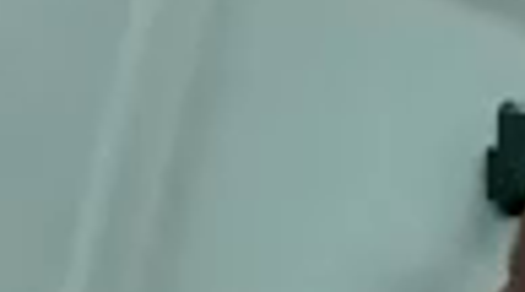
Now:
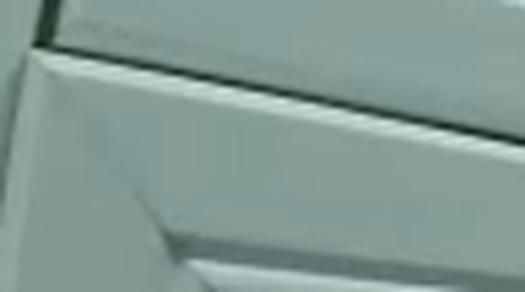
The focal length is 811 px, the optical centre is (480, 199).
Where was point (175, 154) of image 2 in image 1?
out of view
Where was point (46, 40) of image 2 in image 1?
out of view
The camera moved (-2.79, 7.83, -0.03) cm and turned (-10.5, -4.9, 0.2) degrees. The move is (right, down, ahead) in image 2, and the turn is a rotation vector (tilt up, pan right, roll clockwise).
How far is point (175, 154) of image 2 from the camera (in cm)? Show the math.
Match in image 1: out of view, so can't triangulate
Depth by eye ≈ 14.9 cm
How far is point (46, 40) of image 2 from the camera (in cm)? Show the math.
Match in image 1: out of view, so can't triangulate
Depth by eye ≈ 14.3 cm
